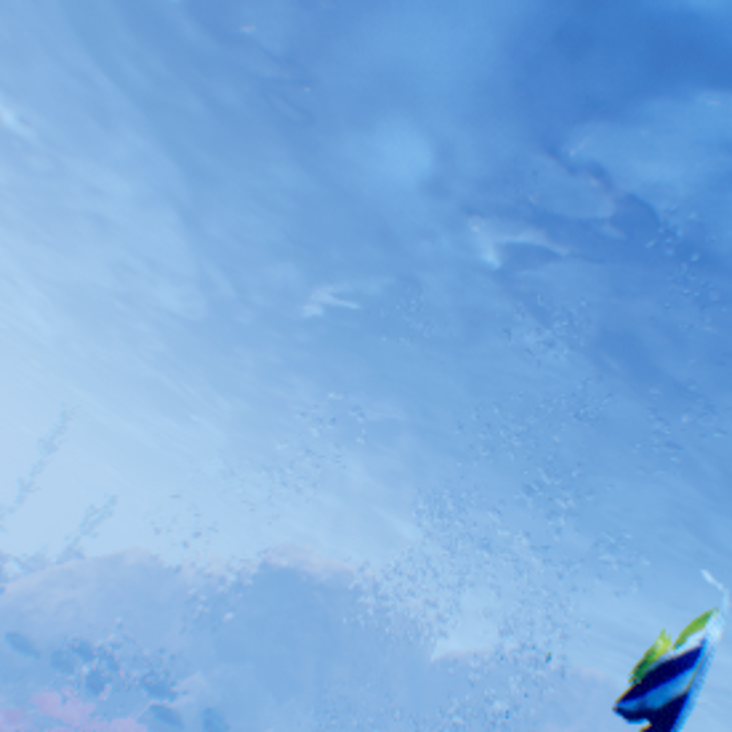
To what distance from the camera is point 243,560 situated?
2631cm

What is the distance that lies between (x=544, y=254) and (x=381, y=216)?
11.4 feet

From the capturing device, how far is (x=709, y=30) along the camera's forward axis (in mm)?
9620

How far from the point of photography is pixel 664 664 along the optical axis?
105 inches

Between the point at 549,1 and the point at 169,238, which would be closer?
the point at 549,1

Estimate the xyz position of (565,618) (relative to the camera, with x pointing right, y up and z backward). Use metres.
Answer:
(7.47, -9.44, -30.59)

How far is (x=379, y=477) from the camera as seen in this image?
29337 millimetres

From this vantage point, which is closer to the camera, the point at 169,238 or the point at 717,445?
the point at 717,445

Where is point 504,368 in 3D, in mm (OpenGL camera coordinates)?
(3064, -102, -18366)

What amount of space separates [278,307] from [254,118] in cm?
699

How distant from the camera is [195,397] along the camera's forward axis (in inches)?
1341

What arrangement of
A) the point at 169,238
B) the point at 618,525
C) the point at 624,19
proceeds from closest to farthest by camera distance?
the point at 624,19 < the point at 618,525 < the point at 169,238

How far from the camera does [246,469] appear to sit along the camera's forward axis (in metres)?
39.2

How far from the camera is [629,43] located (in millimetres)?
10362

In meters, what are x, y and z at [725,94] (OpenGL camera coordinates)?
(4.33, 3.22, -10.11)

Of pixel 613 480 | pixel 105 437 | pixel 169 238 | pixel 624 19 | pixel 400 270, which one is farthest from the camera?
pixel 105 437

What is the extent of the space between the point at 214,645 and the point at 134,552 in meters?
3.43

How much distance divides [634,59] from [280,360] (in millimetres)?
16537

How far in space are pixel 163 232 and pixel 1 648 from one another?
10781 mm

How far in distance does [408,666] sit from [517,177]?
50.5 feet

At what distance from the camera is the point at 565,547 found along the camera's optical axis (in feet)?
81.3

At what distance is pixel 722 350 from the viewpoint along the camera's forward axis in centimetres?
1375

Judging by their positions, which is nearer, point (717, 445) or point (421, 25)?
point (421, 25)
